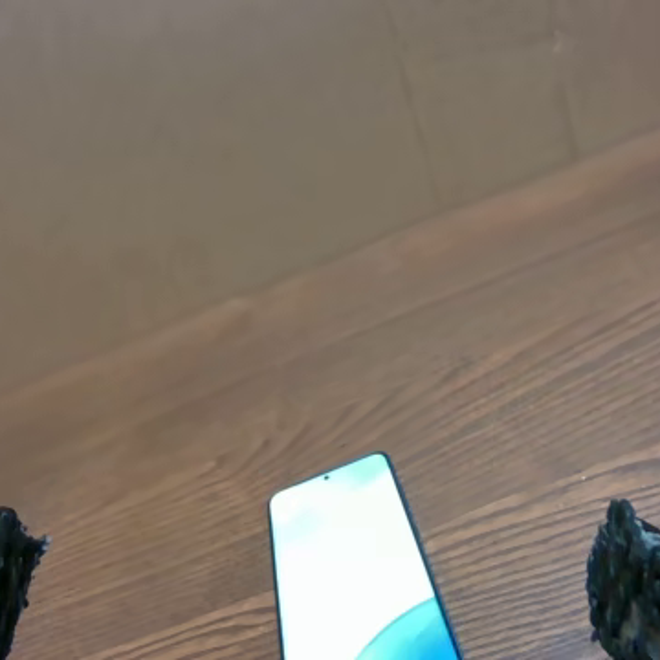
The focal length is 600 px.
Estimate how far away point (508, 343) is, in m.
0.396
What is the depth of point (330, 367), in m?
0.449
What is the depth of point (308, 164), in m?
0.578
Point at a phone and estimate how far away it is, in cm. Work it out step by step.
Location: (360, 604)
Edge pixels: (277, 604), (422, 553)
Size in pixels = sqrt((422 - 277)^2 + (604 - 553)^2) = 154 px
True size: about 7.3 cm
Depth = focal length * true size / size in pixels = 600 * 7.3 / 154 = 28.4 cm
